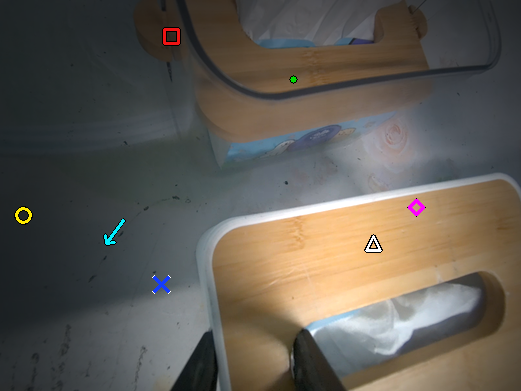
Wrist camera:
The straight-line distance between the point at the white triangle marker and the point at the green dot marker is 87 millimetres.
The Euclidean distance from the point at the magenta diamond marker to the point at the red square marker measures 137 millimetres.
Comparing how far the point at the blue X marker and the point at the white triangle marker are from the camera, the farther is the point at the blue X marker.
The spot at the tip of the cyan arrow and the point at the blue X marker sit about 44 millimetres from each other.
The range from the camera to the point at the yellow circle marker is 132 millimetres.
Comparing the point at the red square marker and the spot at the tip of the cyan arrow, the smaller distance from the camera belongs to the point at the red square marker.
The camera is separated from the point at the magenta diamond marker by 109 millimetres.
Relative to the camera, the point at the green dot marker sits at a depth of 119 millimetres.
